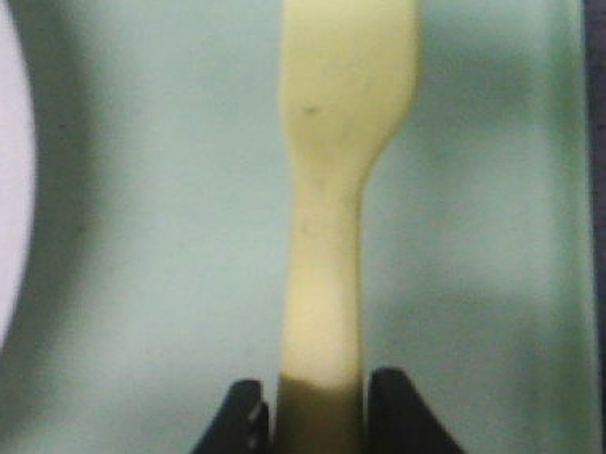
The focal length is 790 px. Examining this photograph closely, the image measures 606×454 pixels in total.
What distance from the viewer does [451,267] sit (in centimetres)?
17.4

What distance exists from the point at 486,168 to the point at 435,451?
0.329 feet

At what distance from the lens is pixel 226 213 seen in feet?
0.58

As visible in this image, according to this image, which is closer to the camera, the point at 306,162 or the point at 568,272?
the point at 306,162

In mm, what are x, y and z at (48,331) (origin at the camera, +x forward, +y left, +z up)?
(174, 56, -23)

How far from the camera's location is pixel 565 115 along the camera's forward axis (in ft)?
0.58

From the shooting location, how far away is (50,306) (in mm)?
175

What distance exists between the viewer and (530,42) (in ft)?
0.60

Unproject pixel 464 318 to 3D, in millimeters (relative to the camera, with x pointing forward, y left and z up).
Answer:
(172, -35, -20)

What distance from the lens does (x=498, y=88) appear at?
18.1 cm

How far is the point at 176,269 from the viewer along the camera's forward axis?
0.18 meters

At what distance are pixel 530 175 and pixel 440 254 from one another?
27 millimetres

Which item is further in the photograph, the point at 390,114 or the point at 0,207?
the point at 0,207

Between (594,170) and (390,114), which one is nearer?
(390,114)

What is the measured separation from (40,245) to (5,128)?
2.8cm

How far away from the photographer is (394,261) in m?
0.17

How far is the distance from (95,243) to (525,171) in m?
0.10

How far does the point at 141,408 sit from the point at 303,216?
73 millimetres

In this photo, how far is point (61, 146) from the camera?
7.15 inches

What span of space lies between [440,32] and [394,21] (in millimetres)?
61

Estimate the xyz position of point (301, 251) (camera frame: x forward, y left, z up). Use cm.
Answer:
(11.9, 0.0, -0.4)
